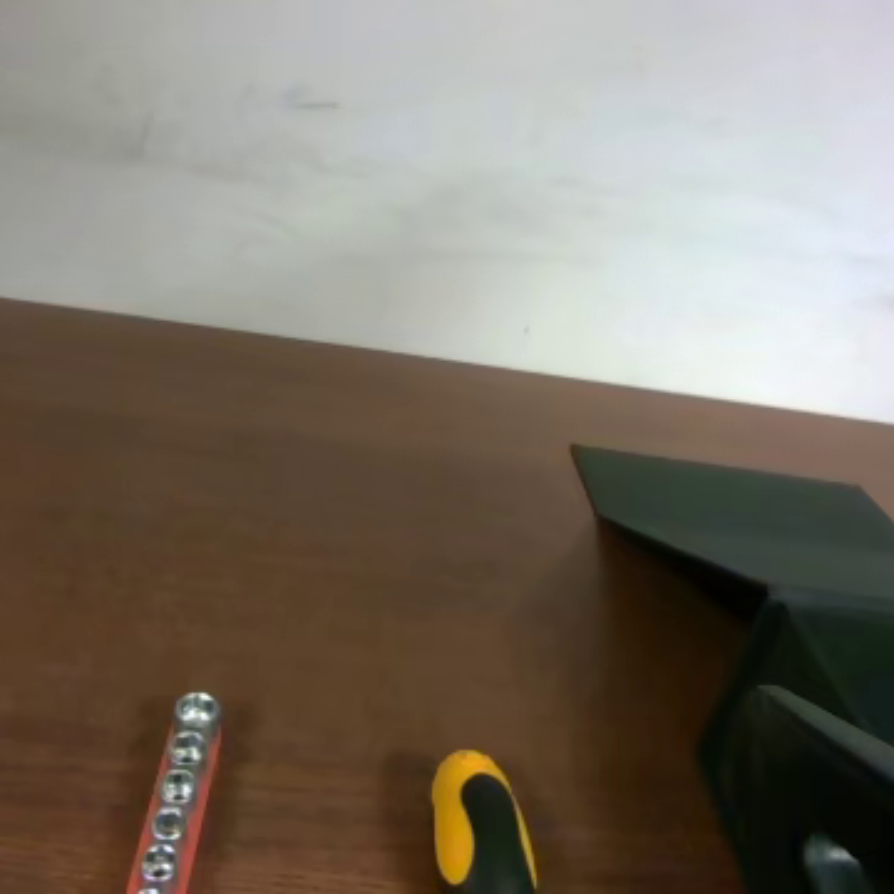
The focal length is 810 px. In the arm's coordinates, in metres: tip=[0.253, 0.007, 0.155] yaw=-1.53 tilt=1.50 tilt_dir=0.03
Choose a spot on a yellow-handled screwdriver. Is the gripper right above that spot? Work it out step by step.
Yellow-handled screwdriver: pixel (483, 833)
Going straight down, the gripper lands: below the picture
Offset right in the picture ~ 0.061 m
Offset up in the picture ~ 0.087 m
Picture right, in the arm's axes = (cos(yaw), sin(yaw)) = (cos(-1.53), sin(-1.53)) = (0.041, -0.999)
Picture up, in the arm's axes = (-sin(yaw), cos(yaw)) = (0.999, 0.041)
Move = offset right * picture right + offset up * picture up = 0.061 * (0.041, -0.999) + 0.087 * (0.999, 0.041) = (0.089, -0.057) m
Goal = tip + move = (0.253, 0.007) + (0.089, -0.057) = (0.342, -0.050) m
Distance to move = sqrt(0.089**2 + (-0.057)**2) = 0.106 m
Lined up (within 0.02 m)? 0.106 >= 0.02, so no
